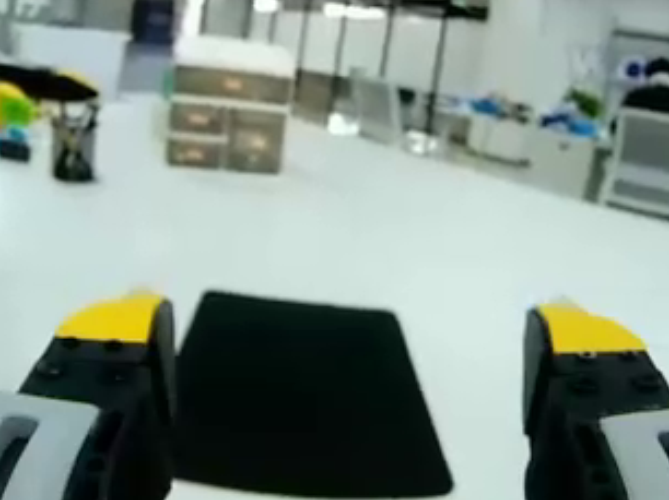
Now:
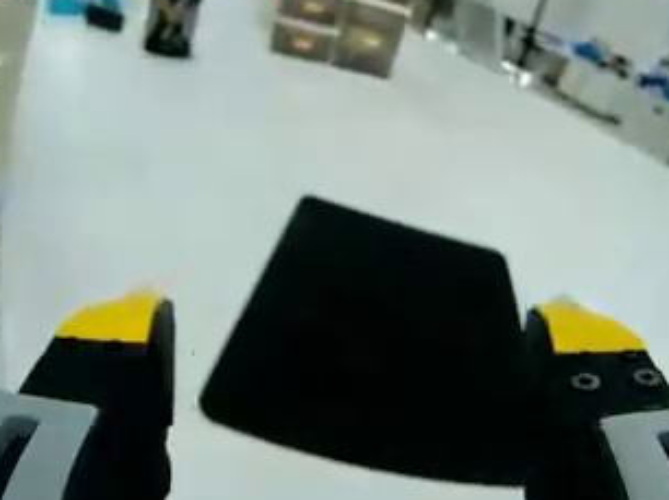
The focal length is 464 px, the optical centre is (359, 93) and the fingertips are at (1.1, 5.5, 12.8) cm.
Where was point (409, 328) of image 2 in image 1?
[309, 385]
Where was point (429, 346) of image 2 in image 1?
[329, 397]
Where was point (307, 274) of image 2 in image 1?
[215, 350]
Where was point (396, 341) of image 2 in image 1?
[299, 397]
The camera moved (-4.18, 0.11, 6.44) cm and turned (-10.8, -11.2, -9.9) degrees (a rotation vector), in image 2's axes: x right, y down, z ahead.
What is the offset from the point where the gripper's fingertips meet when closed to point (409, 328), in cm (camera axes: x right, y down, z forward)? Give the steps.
Same point in image 1: (309, 385)
Lens distortion: too large to triangulate
Depth by eye ≈ 29.2 cm
Right of the camera ≈ 3.5 cm
Down from the camera ≈ 16.4 cm
Offset = (right, down, depth) − fingertips = (3.5, 16.4, 29.2) − (1.1, 5.5, 12.8) = (2.4, 10.9, 16.4) cm
Is that point where the fingertips would close? no
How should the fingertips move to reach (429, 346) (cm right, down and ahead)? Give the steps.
Same point in image 1: (329, 397)
Lens distortion: too large to triangulate
Depth by eye ≈ 28.0 cm
Right of the camera ≈ 4.8 cm
Down from the camera ≈ 17.3 cm
Offset = (right, down, depth) − fingertips = (4.8, 17.3, 28.0) − (1.1, 5.5, 12.8) = (3.7, 11.8, 15.2) cm
Is that point where the fingertips would close? no
